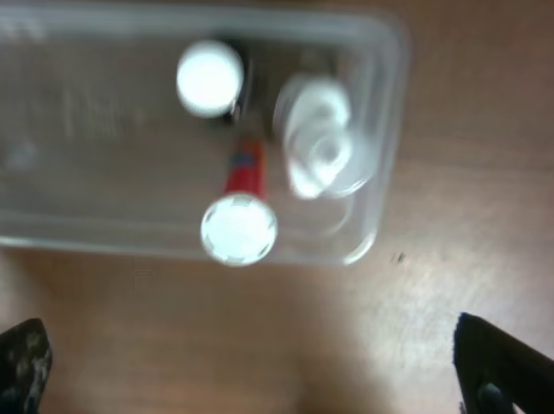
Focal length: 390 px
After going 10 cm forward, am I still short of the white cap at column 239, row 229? No
